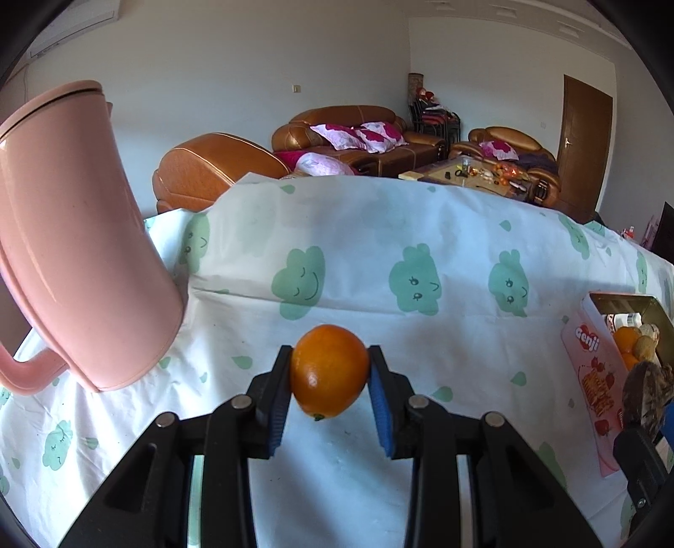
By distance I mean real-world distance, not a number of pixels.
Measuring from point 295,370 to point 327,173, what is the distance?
1175 millimetres

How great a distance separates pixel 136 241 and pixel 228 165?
36.06 inches

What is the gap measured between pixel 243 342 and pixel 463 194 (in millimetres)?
237

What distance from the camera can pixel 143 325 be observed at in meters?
0.156

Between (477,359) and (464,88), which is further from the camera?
(464,88)

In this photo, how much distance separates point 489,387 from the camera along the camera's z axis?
138mm

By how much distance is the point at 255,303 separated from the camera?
20.2 centimetres

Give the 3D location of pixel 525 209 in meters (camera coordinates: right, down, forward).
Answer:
(0.203, -0.082, 0.202)

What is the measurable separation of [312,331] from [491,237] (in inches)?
7.56

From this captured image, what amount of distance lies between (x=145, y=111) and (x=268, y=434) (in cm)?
228.8

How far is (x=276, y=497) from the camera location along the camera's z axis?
0.311ft

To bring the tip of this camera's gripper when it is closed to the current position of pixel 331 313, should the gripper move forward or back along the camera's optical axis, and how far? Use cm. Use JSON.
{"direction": "forward", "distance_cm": 6.6}

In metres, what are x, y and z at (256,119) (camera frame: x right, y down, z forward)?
(-0.691, -1.593, 1.978)

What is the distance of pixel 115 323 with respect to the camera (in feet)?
0.437

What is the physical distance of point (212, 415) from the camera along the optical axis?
0.070 metres

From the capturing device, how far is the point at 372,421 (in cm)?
13.2

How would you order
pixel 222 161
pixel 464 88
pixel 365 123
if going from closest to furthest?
pixel 222 161
pixel 365 123
pixel 464 88

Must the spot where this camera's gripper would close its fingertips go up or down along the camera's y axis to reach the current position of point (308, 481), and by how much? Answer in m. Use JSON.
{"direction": "down", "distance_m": 0.064}

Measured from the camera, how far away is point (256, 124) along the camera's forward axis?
2008mm

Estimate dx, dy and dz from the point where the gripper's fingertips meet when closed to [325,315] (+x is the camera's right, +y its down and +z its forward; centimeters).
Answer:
(-0.3, -1.4, 6.4)

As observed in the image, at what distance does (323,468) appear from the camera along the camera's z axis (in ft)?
0.362

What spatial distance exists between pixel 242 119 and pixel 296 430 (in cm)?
251.4

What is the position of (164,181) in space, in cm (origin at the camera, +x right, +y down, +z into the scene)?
(-97.7, -62.9, 120.2)

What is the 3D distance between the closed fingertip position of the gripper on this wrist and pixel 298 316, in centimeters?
6.9

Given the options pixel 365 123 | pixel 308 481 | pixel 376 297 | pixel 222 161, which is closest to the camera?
pixel 308 481

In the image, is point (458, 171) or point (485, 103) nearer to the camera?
point (458, 171)

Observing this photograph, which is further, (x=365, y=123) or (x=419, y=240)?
(x=365, y=123)
